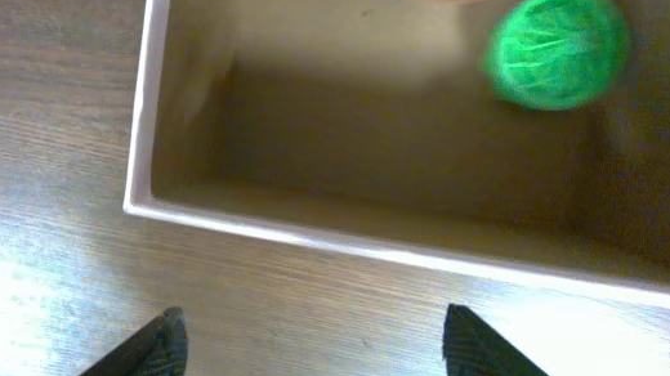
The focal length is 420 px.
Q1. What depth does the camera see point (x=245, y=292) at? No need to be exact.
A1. around 22 cm

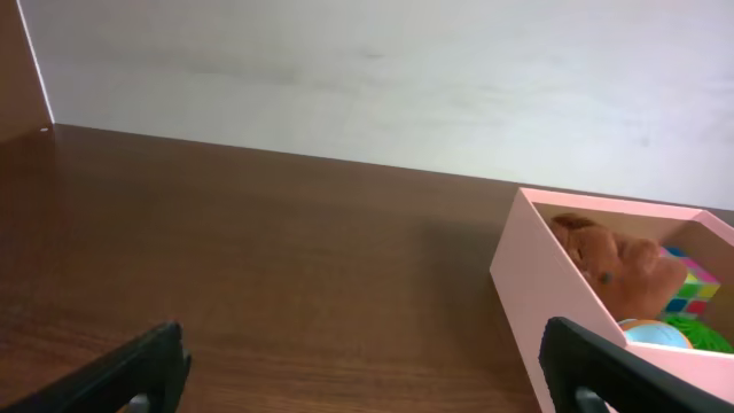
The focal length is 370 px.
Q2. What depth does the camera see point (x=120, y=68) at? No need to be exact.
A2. around 58 cm

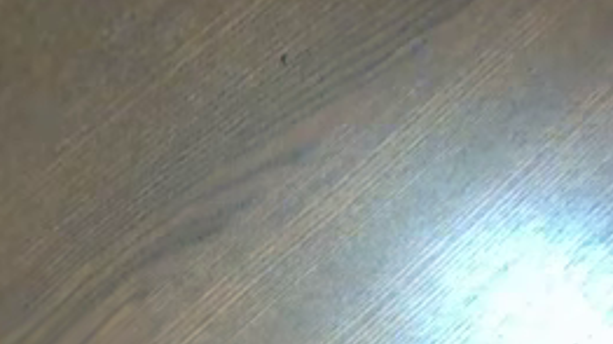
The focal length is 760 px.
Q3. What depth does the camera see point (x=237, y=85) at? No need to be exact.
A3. around 34 cm

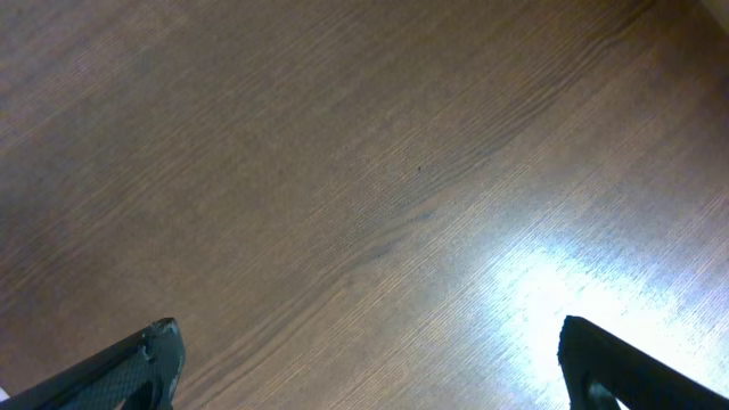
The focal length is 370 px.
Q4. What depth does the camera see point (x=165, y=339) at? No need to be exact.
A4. around 9 cm

